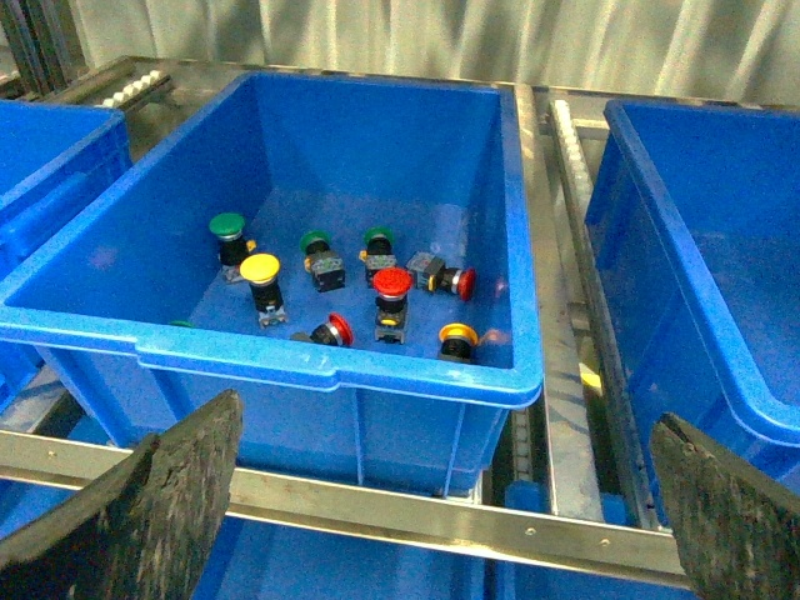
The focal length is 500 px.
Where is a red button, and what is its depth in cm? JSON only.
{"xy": [390, 285], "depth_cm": 50.9}
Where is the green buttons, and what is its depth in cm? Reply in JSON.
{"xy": [226, 225], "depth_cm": 55.3}
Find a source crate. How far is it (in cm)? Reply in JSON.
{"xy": [339, 370], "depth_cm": 28.3}
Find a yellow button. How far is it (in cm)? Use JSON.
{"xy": [260, 270], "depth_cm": 50.9}
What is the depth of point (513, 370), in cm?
29.2
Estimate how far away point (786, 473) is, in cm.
29.7
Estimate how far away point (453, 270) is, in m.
0.593
